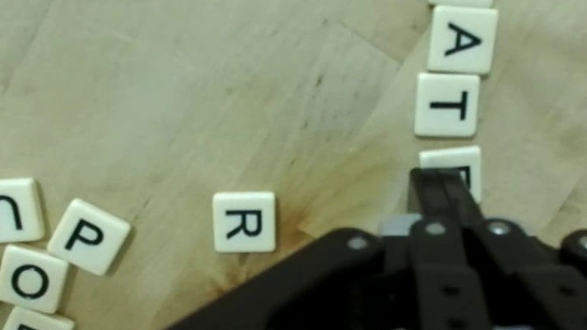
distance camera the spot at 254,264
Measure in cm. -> About 18.0 cm
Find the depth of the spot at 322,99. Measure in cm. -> About 16.5 cm
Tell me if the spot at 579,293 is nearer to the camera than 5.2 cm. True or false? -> False
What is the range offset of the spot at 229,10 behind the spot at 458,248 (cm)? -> About 4.0 cm
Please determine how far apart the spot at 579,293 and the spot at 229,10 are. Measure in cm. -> About 11.5 cm
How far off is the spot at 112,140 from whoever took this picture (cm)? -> About 16.8 cm
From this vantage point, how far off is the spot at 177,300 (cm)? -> About 18.3 cm
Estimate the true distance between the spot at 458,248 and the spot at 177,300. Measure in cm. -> About 10.0 cm
